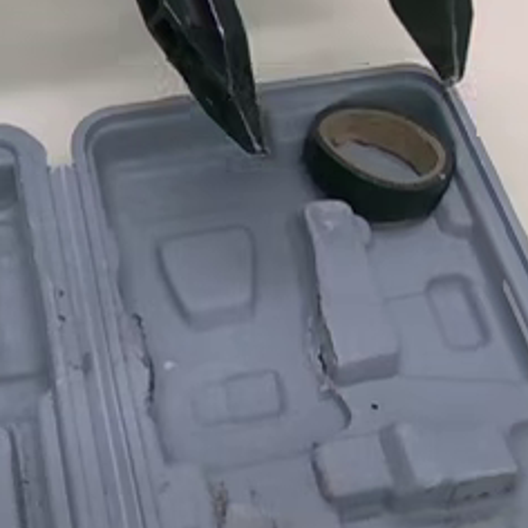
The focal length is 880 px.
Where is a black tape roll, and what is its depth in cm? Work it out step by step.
Position in the image: (381, 198)
Opposite edges: (311, 130), (441, 195)
Size in pixels = sqrt((441 - 311)^2 + (195 - 130)^2) = 145 px
Actual size: about 4.3 cm
Depth = focal length * actual size / size in pixels = 880 * 4.3 / 145 = 26.1 cm
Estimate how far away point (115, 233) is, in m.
0.261
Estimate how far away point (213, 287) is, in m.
0.250
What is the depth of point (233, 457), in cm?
23.0
